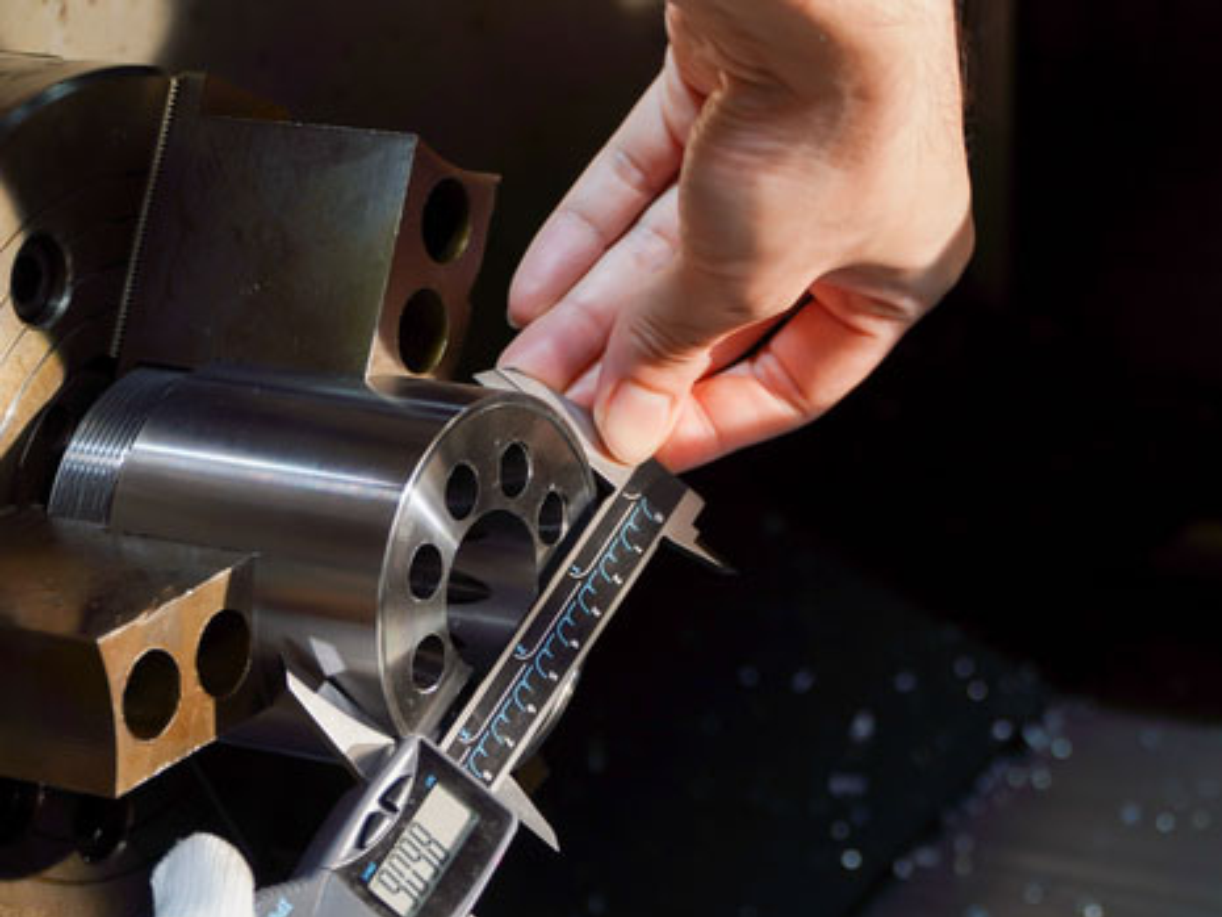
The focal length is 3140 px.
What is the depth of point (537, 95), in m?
0.989
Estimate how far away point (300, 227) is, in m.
0.836
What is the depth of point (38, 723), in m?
0.753
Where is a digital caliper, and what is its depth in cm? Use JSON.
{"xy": [463, 771], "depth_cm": 81.3}
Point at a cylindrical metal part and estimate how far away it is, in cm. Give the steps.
Pixel: (345, 513)
Edge pixels: (77, 440), (540, 566)
Size in the image = √((540 - 77)² + (566 - 440)²) = 480 px
True size ≈ 12.2 cm
Depth = focal length · true size / size in the image = 3140 · 12.2 / 480 = 79.8 cm
